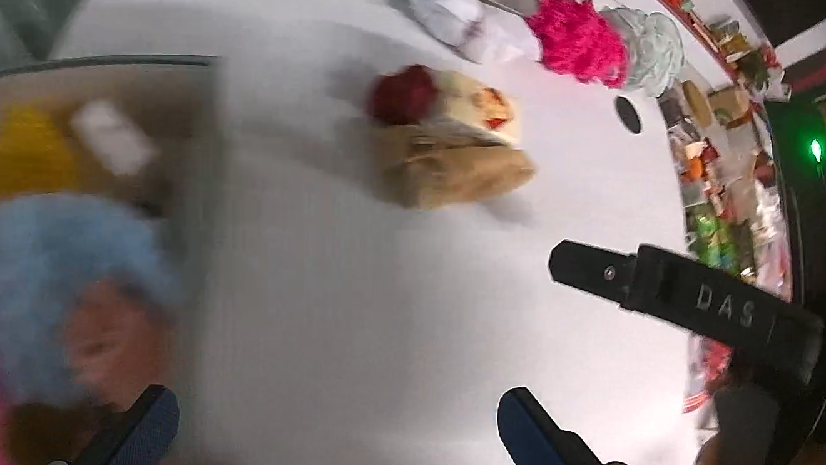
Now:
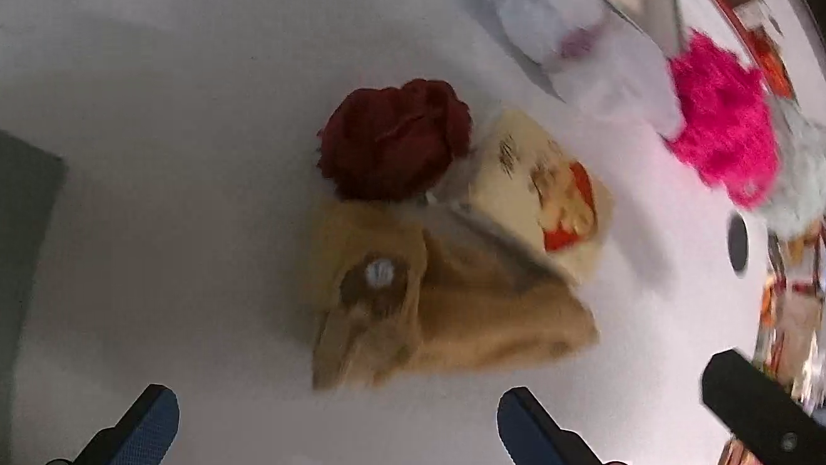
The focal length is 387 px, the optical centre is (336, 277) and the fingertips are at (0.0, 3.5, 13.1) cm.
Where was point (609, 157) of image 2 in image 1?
[511, 82]
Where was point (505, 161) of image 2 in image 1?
[455, 94]
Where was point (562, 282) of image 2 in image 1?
[504, 144]
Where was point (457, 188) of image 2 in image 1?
[437, 111]
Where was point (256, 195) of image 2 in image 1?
[341, 135]
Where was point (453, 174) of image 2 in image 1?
[433, 105]
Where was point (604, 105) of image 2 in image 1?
[496, 56]
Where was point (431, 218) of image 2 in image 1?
[430, 126]
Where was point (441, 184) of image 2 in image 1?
[429, 111]
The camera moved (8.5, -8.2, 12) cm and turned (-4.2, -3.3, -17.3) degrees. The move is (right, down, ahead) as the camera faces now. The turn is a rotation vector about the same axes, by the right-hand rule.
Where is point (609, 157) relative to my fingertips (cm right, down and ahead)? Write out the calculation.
In image 1: (511, 82)
Lens distortion: too large to triangulate
Depth by eye ≈ 17.1 cm
Right of the camera ≈ 15.4 cm
Down from the camera ≈ -6.8 cm
Offset = (right, down, depth) − fingertips = (15.4, -6.8, 17.1) − (0.0, 3.5, 13.1) = (15.4, -10.3, 4.0) cm
Between the fingers? no
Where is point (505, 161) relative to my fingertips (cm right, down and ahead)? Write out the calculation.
In image 1: (455, 94)
Lens distortion: too large to triangulate
Depth by eye ≈ 13.8 cm
Right of the camera ≈ 6.7 cm
Down from the camera ≈ -4.6 cm
Offset = (right, down, depth) − fingertips = (6.7, -4.6, 13.8) − (0.0, 3.5, 13.1) = (6.7, -8.1, 0.7) cm
Between the fingers? no
